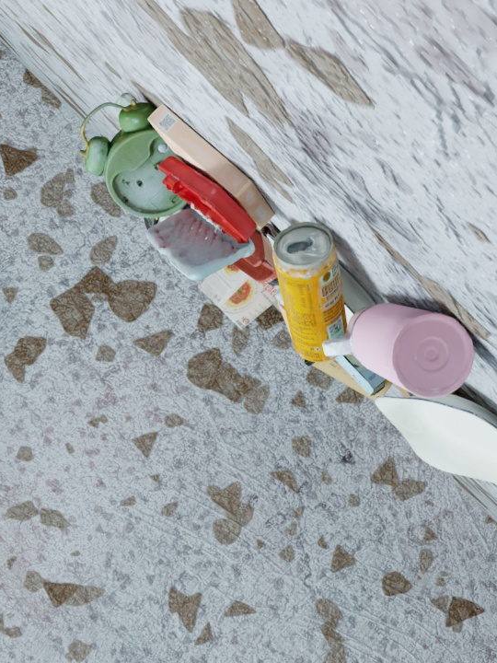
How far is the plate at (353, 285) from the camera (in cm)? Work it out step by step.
Edges: (266, 237), (374, 304)
Actual span ≈ 13.8 cm
Span in pixels = √((374 − 266)² + (304 − 237)²) = 127 px
Focal length ≈ 840 px
Depth = focal length × actual span ÷ span in pixels = 840 × 13.8 ÷ 127 = 91.3 cm
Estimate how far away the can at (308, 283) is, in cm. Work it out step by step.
Edges: (299, 222), (324, 360)
Actual span ≈ 13.4 cm
Span in pixels = √((324 − 299)² + (360 − 222)²) = 140 px
Depth = focal length × actual span ÷ span in pixels = 840 × 13.4 ÷ 140 = 80.4 cm
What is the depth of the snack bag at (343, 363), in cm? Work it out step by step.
Edges: (272, 303), (378, 395)
Actual span ≈ 18.6 cm
Span in pixels = √((378 − 272)² + (395 − 303)²) = 140 px
Depth = focal length × actual span ÷ span in pixels = 840 × 18.6 ÷ 140 = 111.6 cm
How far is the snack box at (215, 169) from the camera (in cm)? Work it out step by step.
Edges: (152, 112), (271, 218)
Actual span ≈ 17.8 cm
Span in pixels = √((271 − 152)² + (218 − 112)²) = 159 px
Depth = focal length × actual span ÷ span in pixels = 840 × 17.8 ÷ 159 = 94.0 cm
